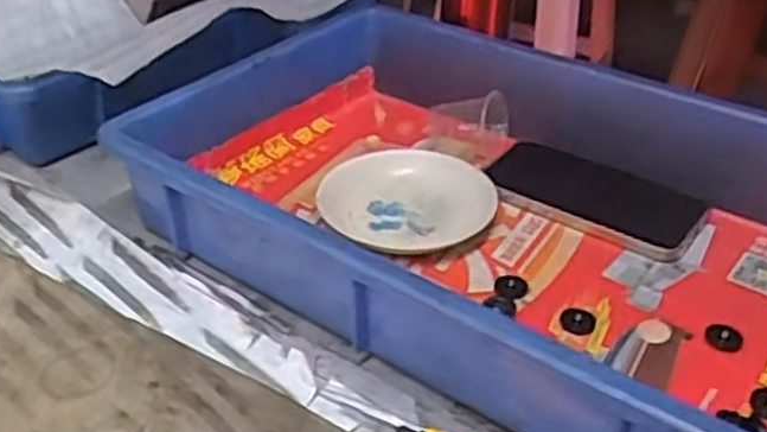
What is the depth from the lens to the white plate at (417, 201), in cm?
60.0
